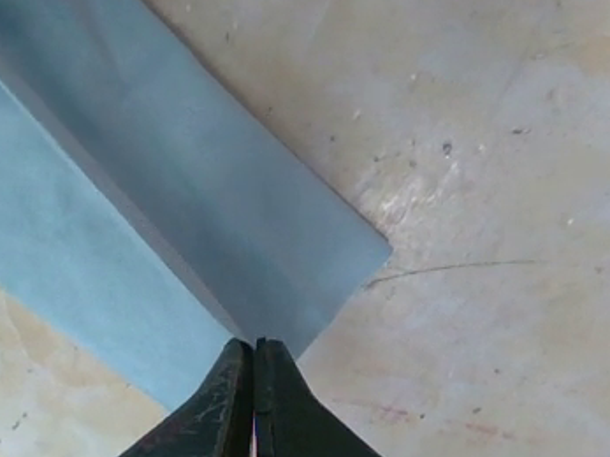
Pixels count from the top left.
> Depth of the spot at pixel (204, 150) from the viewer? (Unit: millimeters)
Looks like 161mm.
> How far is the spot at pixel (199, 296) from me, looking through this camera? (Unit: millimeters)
Around 169mm.
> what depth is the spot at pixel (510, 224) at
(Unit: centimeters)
Close to 17.2cm.
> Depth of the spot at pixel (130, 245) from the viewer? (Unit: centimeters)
16.8cm.
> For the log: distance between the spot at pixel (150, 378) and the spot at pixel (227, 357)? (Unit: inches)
Around 2.4in, point to point.
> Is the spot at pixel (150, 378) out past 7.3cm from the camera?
Yes.
